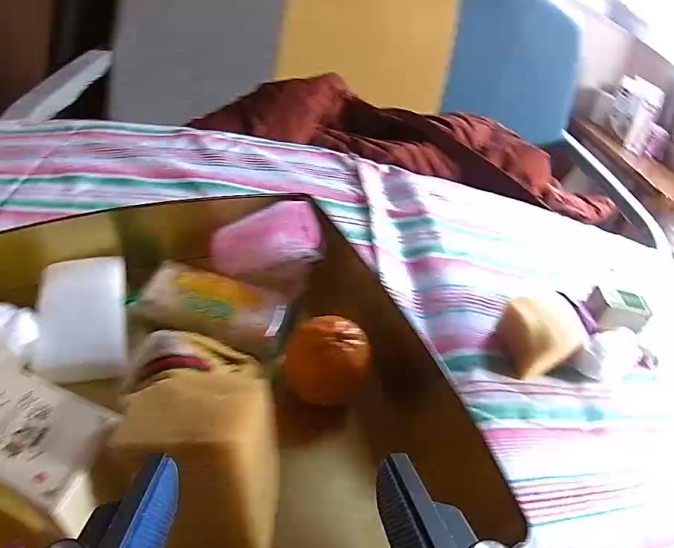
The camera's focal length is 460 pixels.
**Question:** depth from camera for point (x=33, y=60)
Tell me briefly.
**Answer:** 1044 millimetres from the camera.

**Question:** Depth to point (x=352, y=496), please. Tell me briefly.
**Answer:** Roughly 220 millimetres from the viewpoint.

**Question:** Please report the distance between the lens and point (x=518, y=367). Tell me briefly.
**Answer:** Estimated at 319 millimetres.

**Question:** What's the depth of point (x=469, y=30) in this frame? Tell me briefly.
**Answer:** 943 millimetres from the camera.

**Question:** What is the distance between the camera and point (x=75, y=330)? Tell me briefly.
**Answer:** Looks like 237 millimetres.

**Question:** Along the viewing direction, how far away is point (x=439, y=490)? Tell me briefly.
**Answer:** Looks like 227 millimetres.

